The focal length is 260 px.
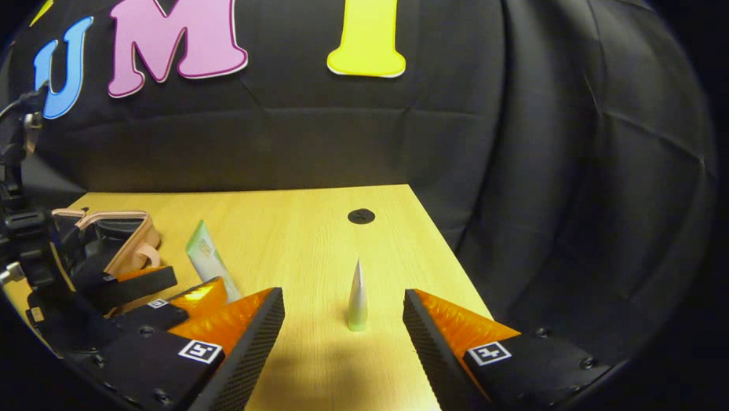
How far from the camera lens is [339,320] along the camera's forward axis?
29.1 cm

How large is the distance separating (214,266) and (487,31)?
74.6 cm

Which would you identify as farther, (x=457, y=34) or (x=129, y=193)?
(x=129, y=193)

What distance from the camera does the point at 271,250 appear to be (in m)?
0.41

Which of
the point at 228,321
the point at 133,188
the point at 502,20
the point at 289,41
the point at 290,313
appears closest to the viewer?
the point at 228,321

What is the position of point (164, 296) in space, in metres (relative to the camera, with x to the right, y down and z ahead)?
(-0.302, 0.173, 0.271)

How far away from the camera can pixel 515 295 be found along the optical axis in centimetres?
61.8

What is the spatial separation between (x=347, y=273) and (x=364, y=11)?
1.763ft

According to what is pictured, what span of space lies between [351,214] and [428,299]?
387 millimetres

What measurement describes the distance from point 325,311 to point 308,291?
1.85 inches

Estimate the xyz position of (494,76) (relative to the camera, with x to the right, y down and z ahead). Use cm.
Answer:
(33.5, -34.7, 48.2)

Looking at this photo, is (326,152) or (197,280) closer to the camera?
(197,280)

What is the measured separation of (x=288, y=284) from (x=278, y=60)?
441 mm

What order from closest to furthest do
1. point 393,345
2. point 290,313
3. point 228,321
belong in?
point 228,321
point 393,345
point 290,313

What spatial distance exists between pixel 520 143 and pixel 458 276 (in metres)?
0.42

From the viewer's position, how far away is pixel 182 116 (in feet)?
1.28

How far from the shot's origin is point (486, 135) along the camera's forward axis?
1.873 ft

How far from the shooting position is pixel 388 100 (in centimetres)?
47.7

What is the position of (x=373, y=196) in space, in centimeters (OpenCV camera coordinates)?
(2.0, -2.4, 58.0)

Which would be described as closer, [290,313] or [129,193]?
[290,313]

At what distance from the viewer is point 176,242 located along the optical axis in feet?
1.28

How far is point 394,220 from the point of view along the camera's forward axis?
19.49 inches

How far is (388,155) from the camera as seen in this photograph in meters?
0.56
